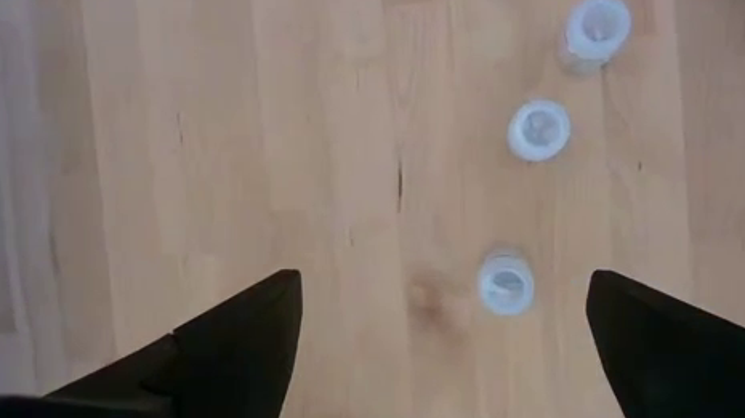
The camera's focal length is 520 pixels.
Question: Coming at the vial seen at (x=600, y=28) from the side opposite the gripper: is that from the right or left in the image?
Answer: right

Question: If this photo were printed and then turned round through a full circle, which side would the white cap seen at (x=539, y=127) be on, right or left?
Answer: right

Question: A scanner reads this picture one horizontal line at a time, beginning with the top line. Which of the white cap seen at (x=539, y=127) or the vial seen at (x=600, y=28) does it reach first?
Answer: the vial

